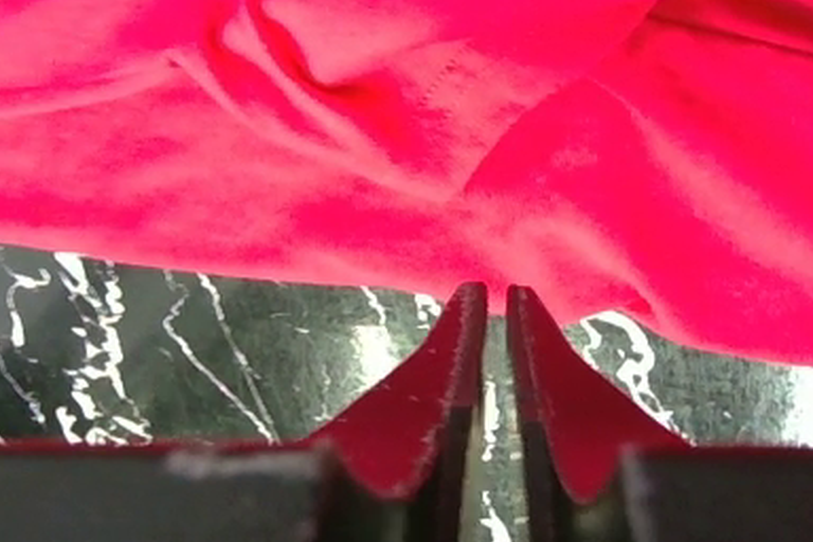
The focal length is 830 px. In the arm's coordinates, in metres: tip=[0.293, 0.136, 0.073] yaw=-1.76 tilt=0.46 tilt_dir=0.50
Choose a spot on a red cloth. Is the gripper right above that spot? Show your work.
Red cloth: pixel (723, 9)
Where the gripper would land: (565, 167)
Error right in the picture ≈ 0.032 m
Error up in the picture ≈ 0.040 m
Picture right, in the arm's axes = (cos(yaw), sin(yaw)) = (cos(-1.76), sin(-1.76)) = (-0.188, -0.982)
Picture up, in the arm's axes = (-sin(yaw), cos(yaw)) = (0.982, -0.188)
Move = error right × picture right + error up × picture up = 0.032 × (-0.188, -0.982) + 0.040 × (0.982, -0.188) = (0.033, -0.039) m
New position = tip + move = (0.293, 0.136) + (0.033, -0.039) = (0.326, 0.097) m
Distance to move = √(0.033² + (-0.039)²) = 0.051 m
Lined up (within 0.02 m)? 0.051 ≥ 0.02, so no
